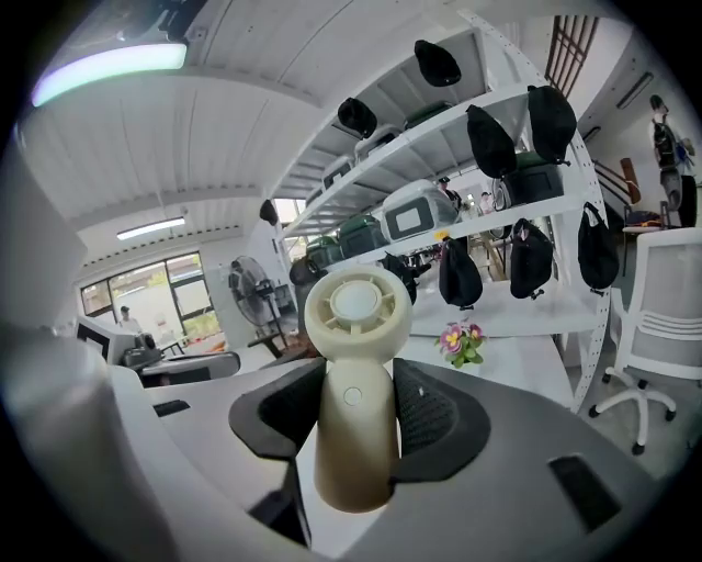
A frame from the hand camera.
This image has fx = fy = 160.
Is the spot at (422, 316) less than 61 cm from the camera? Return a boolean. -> False
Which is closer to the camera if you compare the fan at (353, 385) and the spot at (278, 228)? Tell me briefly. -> Going with the fan at (353, 385).
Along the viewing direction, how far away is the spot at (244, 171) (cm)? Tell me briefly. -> It's about 197.5 cm away.
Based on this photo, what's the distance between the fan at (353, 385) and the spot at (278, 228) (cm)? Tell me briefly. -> Roughly 162.0 cm in a straight line.
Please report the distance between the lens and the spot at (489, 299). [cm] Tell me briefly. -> The depth is 73.4 cm.
